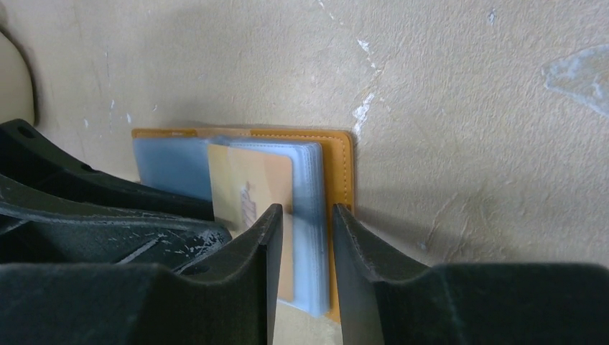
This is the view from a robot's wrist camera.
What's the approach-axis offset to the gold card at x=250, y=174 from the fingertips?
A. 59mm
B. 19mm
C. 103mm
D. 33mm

B

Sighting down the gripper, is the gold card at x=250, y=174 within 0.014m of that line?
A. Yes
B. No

B

